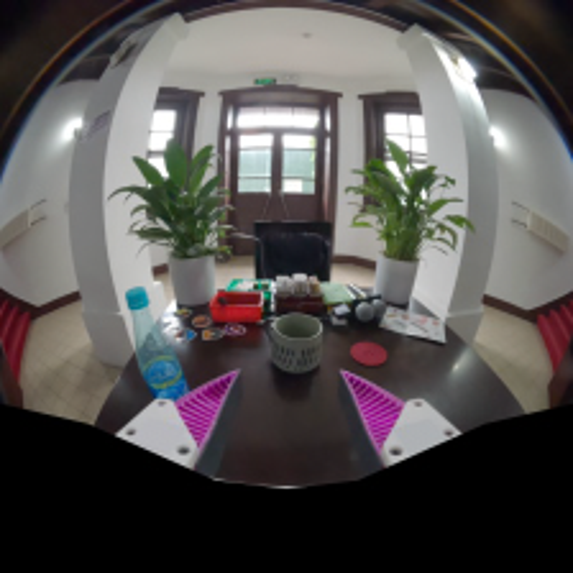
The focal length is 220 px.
### How far from the camera would you say the patterned mug is?
roughly 388 millimeters

### Find the true width of the patterned mug.
roughly 97 millimeters

### Between the door and the red coaster, which is at greater depth?
the door

### The red coaster near column 369, row 354 and the dark round table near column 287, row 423: distance?
roughly 259 millimeters

